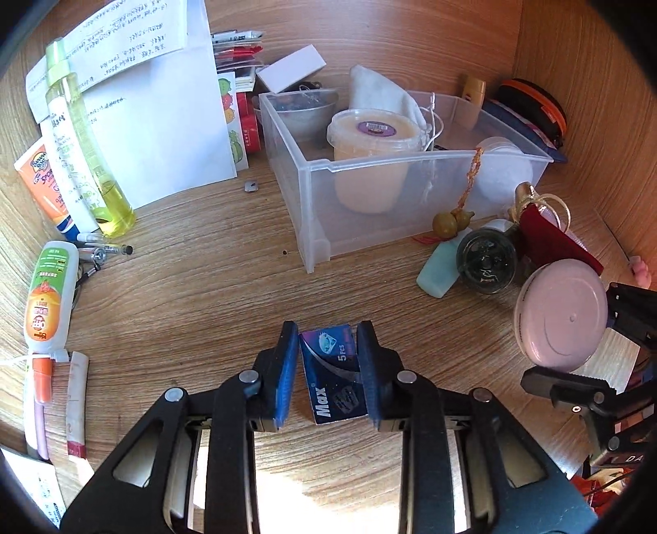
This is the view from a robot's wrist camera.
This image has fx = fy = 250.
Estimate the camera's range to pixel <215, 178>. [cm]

23.0 cm.

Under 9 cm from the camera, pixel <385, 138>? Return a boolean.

False

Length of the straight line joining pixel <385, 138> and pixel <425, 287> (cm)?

10.1 cm.

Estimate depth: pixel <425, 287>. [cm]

15.2 cm.

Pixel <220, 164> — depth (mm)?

221 mm.

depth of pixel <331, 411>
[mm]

104 mm.

